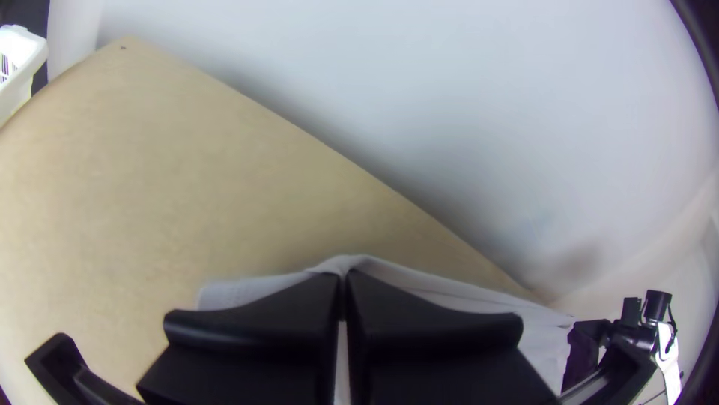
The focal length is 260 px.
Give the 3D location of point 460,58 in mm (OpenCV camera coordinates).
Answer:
(180, -224, 313)

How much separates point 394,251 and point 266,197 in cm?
12.0

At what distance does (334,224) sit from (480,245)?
22.16 inches

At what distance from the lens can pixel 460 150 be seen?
0.431 meters

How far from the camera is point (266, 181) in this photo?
0.184 meters

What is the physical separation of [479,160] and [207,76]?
456 millimetres

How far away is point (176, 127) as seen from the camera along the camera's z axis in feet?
0.521

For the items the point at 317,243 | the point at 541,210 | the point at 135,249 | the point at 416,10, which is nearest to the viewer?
the point at 135,249

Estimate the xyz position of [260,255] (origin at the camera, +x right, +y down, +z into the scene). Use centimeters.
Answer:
(-5.0, 3.0, 15.2)

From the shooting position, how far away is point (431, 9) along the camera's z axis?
0.886 ft

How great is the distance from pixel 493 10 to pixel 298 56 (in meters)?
0.318

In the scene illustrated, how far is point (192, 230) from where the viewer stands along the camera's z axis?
0.134 meters

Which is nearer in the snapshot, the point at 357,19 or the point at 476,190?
the point at 357,19

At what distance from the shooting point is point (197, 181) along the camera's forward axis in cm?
15.1

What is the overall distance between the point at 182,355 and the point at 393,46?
0.410m

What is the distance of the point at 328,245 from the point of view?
7.36 inches

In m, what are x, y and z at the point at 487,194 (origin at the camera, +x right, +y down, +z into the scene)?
(0.311, -0.027, 0.486)

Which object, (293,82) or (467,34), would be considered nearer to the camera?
(467,34)

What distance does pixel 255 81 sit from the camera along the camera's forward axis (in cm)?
41.1

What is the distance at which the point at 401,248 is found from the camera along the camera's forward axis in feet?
0.759

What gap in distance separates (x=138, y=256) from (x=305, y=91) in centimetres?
38.5

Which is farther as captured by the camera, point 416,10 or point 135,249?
point 416,10

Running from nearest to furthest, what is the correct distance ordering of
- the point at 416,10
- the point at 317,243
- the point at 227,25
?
the point at 317,243 < the point at 416,10 < the point at 227,25
